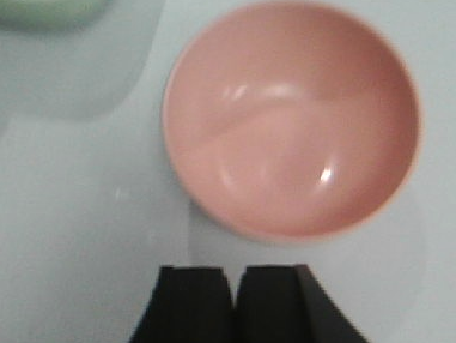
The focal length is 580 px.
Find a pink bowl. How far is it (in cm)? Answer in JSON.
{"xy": [292, 104], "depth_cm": 35.7}
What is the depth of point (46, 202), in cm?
34.5
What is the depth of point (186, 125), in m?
0.33
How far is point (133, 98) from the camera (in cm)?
37.4
